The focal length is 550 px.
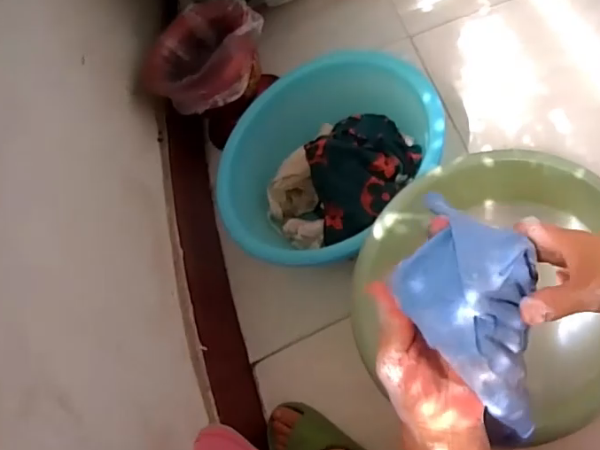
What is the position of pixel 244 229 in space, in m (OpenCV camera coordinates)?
(-0.087, 0.005, 0.856)

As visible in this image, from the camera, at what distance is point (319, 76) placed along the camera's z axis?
0.90 metres

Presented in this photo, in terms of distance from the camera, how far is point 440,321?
333 mm

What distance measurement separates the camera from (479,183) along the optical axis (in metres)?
0.72

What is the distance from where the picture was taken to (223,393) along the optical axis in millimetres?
783

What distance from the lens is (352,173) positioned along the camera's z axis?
0.82 m

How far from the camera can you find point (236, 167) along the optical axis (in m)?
0.90

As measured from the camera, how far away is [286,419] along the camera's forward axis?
2.586ft

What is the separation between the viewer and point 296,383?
86.7cm

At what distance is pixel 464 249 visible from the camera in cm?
33.2

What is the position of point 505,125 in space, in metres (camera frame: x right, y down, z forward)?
(0.336, -0.173, 0.867)

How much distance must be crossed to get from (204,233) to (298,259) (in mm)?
230

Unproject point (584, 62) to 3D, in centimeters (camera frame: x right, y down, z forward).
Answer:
(48.0, -31.0, 85.6)

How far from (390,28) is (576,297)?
3.031 ft
